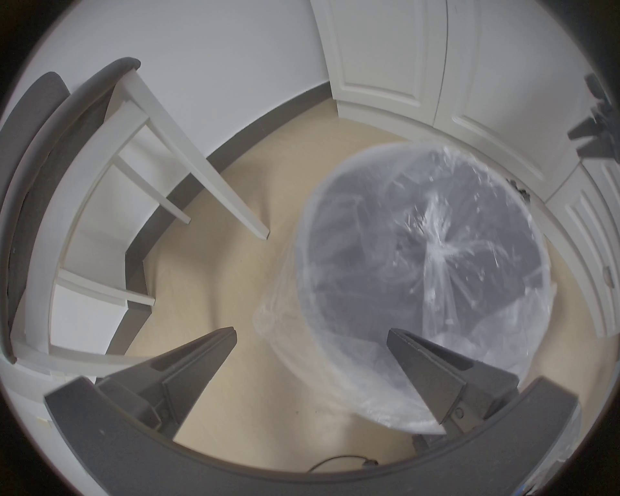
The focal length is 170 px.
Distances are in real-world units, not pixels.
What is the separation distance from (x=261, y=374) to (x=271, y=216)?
0.40 m

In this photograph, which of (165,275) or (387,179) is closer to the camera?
(387,179)

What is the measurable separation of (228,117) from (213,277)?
59.2cm

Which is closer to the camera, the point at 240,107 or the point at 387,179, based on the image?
the point at 387,179

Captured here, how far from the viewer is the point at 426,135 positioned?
0.40 m

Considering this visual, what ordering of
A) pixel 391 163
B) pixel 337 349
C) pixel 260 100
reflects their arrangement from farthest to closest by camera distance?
pixel 260 100 > pixel 391 163 > pixel 337 349

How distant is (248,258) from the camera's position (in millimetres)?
417

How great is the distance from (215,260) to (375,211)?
0.45 meters

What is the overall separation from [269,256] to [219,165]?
49.9 cm

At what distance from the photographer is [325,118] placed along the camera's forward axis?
0.62 metres

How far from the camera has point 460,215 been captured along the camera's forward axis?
0.14 meters

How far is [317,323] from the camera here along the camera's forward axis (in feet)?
0.31

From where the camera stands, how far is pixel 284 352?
1.013ft

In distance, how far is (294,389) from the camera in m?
0.27

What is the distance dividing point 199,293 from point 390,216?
0.49 metres

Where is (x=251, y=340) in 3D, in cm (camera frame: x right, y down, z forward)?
(-13.1, 20.5, 33.3)

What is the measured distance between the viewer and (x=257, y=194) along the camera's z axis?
0.51 m

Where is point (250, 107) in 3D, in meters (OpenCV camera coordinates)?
(-0.240, -0.568, 0.521)

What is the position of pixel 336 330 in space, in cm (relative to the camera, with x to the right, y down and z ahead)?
(1.6, 5.0, 9.4)

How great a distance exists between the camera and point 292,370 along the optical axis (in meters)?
0.29

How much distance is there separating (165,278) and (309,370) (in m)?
0.56

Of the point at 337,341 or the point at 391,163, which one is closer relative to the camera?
the point at 337,341

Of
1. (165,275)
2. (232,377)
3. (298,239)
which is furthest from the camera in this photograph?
(165,275)
